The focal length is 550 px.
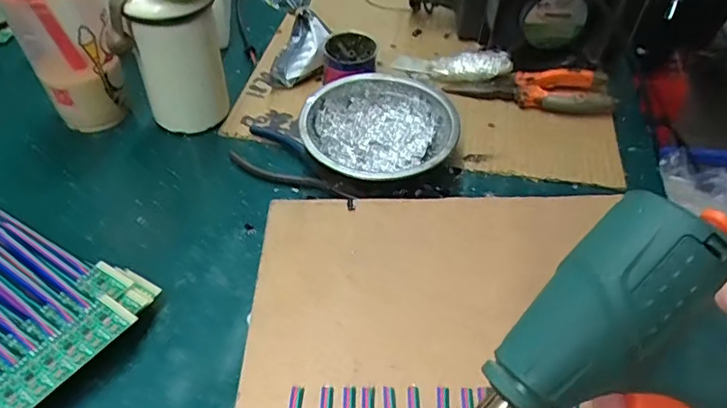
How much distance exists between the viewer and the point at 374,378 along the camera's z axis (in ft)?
0.972

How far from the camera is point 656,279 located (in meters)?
0.175

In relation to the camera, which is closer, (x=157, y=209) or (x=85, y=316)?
(x=85, y=316)

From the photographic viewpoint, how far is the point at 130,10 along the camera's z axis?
406mm

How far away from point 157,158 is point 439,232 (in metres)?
0.258

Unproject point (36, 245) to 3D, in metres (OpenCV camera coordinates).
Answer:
(-0.221, 0.028, 0.370)

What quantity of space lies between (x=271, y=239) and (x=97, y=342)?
0.388 ft

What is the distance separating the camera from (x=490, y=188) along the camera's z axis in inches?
17.88

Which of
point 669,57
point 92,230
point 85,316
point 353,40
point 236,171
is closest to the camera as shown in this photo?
point 85,316

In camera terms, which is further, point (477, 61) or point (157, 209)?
point (477, 61)

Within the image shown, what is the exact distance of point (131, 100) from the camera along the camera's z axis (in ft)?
1.653

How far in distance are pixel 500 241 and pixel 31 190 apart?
1.192 feet

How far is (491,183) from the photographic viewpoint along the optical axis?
460 millimetres

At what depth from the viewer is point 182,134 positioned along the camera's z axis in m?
0.490

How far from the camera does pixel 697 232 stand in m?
0.174

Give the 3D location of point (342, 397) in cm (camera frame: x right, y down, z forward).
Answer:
(-1.1, 10.3, 29.0)

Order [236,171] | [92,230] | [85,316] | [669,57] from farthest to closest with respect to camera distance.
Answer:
[669,57] > [236,171] > [92,230] > [85,316]

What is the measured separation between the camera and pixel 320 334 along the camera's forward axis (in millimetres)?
318

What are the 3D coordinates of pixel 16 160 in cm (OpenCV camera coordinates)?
(-29.3, -3.7, 46.3)

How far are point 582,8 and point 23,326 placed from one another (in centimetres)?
51.3

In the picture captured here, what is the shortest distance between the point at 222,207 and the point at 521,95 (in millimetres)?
300

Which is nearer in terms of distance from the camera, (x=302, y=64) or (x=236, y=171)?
(x=236, y=171)

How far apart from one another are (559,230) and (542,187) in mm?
87
